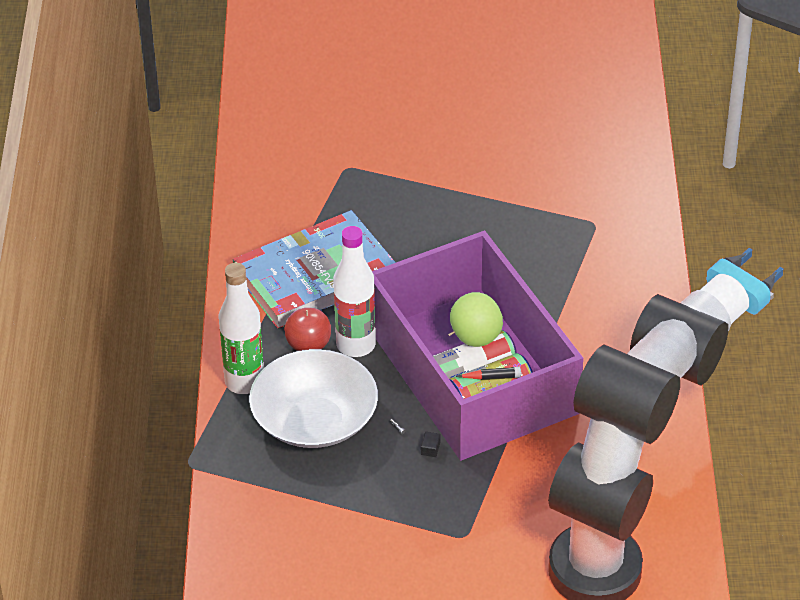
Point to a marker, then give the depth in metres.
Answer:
(494, 373), 3.488 metres

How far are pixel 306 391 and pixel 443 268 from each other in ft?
0.94

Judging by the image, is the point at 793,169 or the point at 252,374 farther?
the point at 793,169

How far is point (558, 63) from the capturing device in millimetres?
4107

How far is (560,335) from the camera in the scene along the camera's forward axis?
3487 mm

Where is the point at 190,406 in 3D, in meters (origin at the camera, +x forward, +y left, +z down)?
(4.830, 0.422, 0.215)

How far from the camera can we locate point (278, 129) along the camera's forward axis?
13.106ft

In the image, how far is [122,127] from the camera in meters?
4.43

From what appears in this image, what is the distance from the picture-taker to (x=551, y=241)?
12.461 ft

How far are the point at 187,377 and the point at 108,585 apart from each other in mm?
806

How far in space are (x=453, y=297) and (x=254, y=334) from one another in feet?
1.19

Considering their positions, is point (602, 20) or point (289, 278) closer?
point (289, 278)

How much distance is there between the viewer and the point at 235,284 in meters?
3.43

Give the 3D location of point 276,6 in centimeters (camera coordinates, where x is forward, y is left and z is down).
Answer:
(422.5, 21.8, -51.8)

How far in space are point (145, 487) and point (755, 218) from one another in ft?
4.83

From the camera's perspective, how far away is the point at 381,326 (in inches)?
141.93

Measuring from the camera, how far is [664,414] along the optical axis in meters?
3.14

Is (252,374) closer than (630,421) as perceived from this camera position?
No

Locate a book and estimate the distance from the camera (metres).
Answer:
[304,267], 3.722 metres
